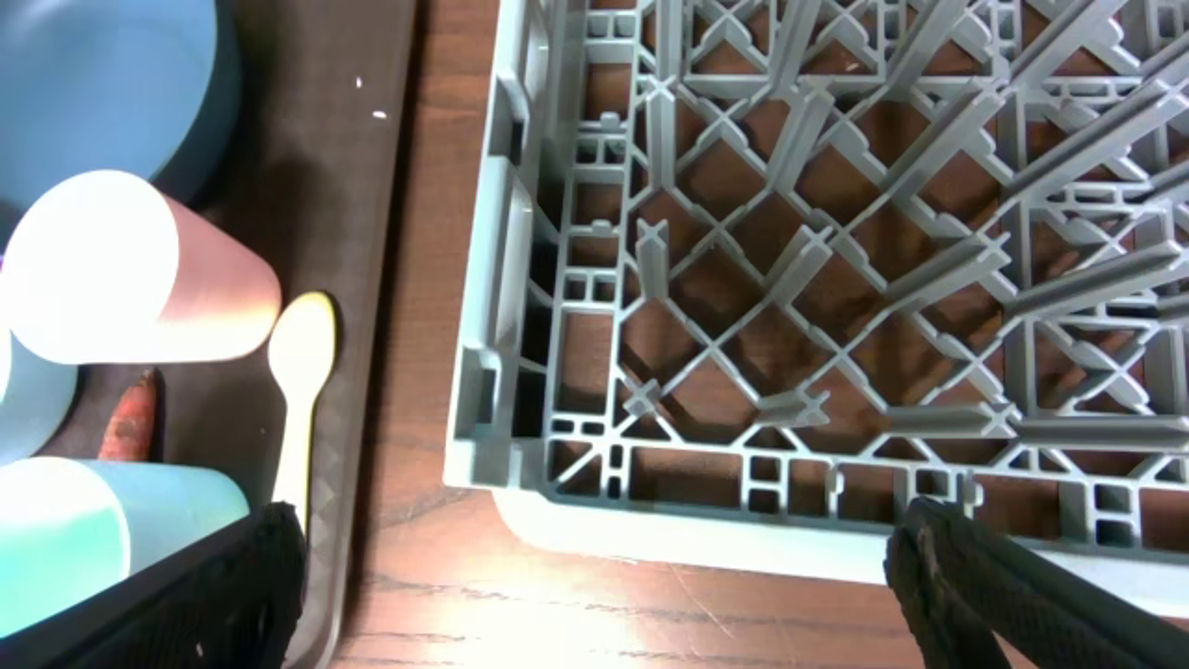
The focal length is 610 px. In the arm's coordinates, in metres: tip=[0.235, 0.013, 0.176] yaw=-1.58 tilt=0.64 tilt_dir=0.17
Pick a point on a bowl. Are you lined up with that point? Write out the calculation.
Bowl: at (117, 67)
Going straight down, the gripper lands at: (641, 489)
Offset right in the image ≈ -0.299 m
Offset up in the image ≈ 0.231 m
Image right, in the arm's axes = (cos(yaw), sin(yaw)) = (cos(-1.58), sin(-1.58)) = (-0.009, -1.000)
Image up, in the arm's axes = (-sin(yaw), cos(yaw)) = (1.000, -0.009)
Move = offset right × image right + offset up × image up = -0.299 × (-0.009, -1.000) + 0.231 × (1.000, -0.009) = (0.234, 0.297) m
Target = tip + move = (0.235, 0.013) + (0.234, 0.297) = (0.469, 0.310) m
Length of the move = √(0.234² + 0.297²) = 0.378 m
Lined up (within 0.02 m)? 0.378 ≥ 0.02, so no
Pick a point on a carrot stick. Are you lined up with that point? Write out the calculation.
Carrot stick: at (125, 446)
Going straight down, the gripper lands at: (641, 489)
Offset right in the image ≈ -0.247 m
Offset up in the image ≈ 0.016 m
Image right, in the arm's axes = (cos(yaw), sin(yaw)) = (cos(-1.58), sin(-1.58)) = (-0.009, -1.000)
Image up, in the arm's axes = (-sin(yaw), cos(yaw)) = (1.000, -0.009)
Move = offset right × image right + offset up × image up = -0.247 × (-0.009, -1.000) + 0.016 × (1.000, -0.009) = (0.018, 0.247) m
Target = tip + move = (0.235, 0.013) + (0.018, 0.247) = (0.253, 0.260) m
Length of the move = √(0.018² + 0.247²) = 0.248 m
Lined up (within 0.02 m)? 0.248 ≥ 0.02, so no
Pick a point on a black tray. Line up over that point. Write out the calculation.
Black tray: at (300, 192)
Going straight down, the gripper lands at: (641, 489)
Offset right in the image ≈ -0.179 m
Offset up in the image ≈ 0.149 m
Image right, in the arm's axes = (cos(yaw), sin(yaw)) = (cos(-1.58), sin(-1.58)) = (-0.009, -1.000)
Image up, in the arm's axes = (-sin(yaw), cos(yaw)) = (1.000, -0.009)
Move = offset right × image right + offset up × image up = -0.179 × (-0.009, -1.000) + 0.149 × (1.000, -0.009) = (0.151, 0.178) m
Target = tip + move = (0.235, 0.013) + (0.151, 0.178) = (0.386, 0.191) m
Length of the move = √(0.151² + 0.178²) = 0.233 m
Lined up before the move (within 0.02 m)? 0.233 ≥ 0.02, so no
